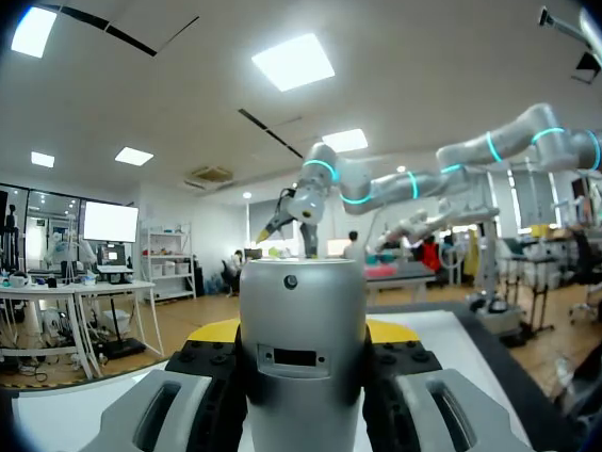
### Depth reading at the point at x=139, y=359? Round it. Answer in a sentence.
In this image, the depth of the point at x=139, y=359 is roughly 1.4 m.

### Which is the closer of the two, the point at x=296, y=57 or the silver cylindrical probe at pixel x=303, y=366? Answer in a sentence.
Depth-wise, of the point at x=296, y=57 and the silver cylindrical probe at pixel x=303, y=366, the nearer is the silver cylindrical probe at pixel x=303, y=366.

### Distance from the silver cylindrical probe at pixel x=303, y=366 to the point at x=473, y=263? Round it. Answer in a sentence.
Going straight from the point at x=473, y=263 to the silver cylindrical probe at pixel x=303, y=366 covers 4.5 m.

